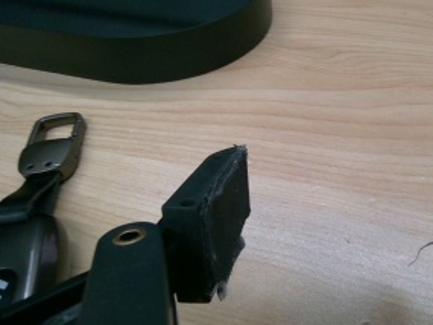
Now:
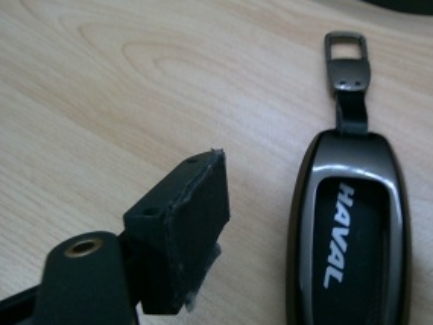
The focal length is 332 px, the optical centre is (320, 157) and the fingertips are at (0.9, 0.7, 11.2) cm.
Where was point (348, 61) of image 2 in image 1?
[48, 143]
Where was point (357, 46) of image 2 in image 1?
[74, 125]
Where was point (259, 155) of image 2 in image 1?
out of view
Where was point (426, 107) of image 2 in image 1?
[139, 170]
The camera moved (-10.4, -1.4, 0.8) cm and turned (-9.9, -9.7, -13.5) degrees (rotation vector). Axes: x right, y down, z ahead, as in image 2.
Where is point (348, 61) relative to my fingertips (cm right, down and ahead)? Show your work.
In image 1: (48, 143)
Lens distortion: small
Corrected for the turn = (48, 143) rotated by (9.9, 9.7, 13.5) degrees = (139, 37)
Parallax in x = 139 - 348 = -209 px
Pixels from centre = 139 - 320 = -181 px
Depth = (focal length × move right - pixels from centre × move ahead) / parallax = (332 × (-10.4) - (-181) × 0.8) / (-209) = (-3452.8 - (-144.8)) / (-209) = -3308 / (-209) = 15.8 cm
Right of the camera = (x - centre x) × depth / focal length = (348 - 320) × 15.8 / 332 = 1.3 cm
Down from the camera = (y - centre y) × depth / focal length = (61 - 157) × 15.8 / 332 = -4.6 cm
Offset = (right, down, depth) - fingertips = (1.3, -4.6, 15.8) - (0.9, 0.7, 11.2) = (0.4, -5.3, 4.6) cm
Would the fingertips close on that exact spot? no
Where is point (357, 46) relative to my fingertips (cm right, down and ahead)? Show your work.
In image 1: (74, 125)
Lens distortion: small
Corrected for the turn = (74, 125) rotated by (9.9, 9.7, 13.5) degrees = (163, 24)
Parallax in x = 163 - 357 = -194 px
Pixels from centre = 163 - 320 = -157 px
Depth = (focal length × move right - pixels from centre × move ahead) / parallax = (332 × (-10.4) - (-157) × 0.8) / (-194) = (-3452.8 - (-125.6)) / (-194) = -3327.2 / (-194) = 17.2 cm
Right of the camera = (x - centre x) × depth / focal length = (357 - 320) × 17.2 / 332 = 1.9 cm
Down from the camera = (y - centre y) × depth / focal length = (46 - 157) × 17.2 / 332 = -5.8 cm
Offset = (right, down, depth) - fingertips = (1.9, -5.8, 17.2) - (0.9, 0.7, 11.2) = (1.0, -6.5, 6.0) cm
Would the fingertips close on that exact spot? no
